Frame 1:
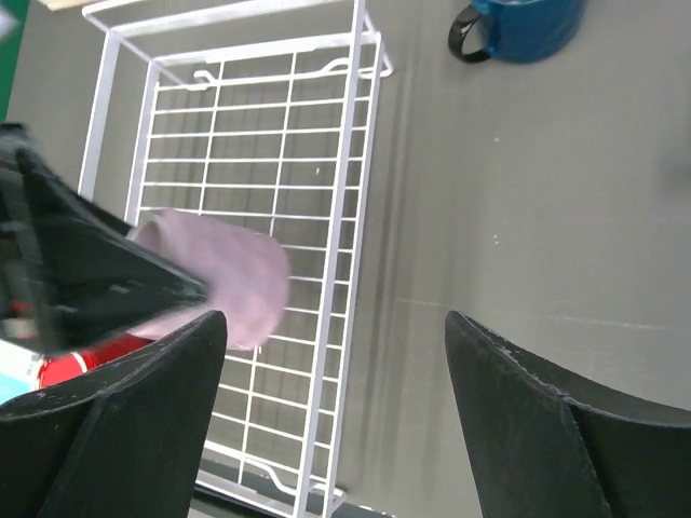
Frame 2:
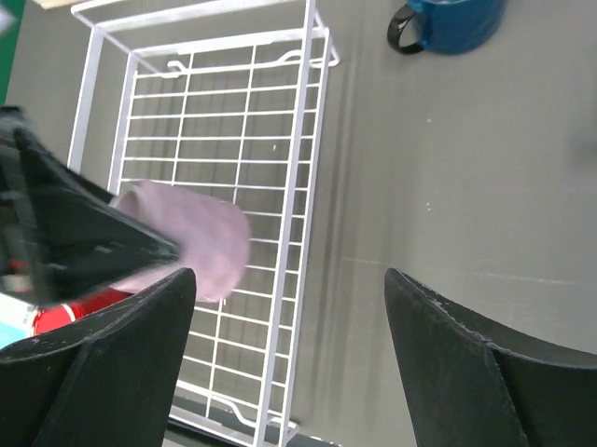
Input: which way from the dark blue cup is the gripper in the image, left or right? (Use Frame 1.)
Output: left
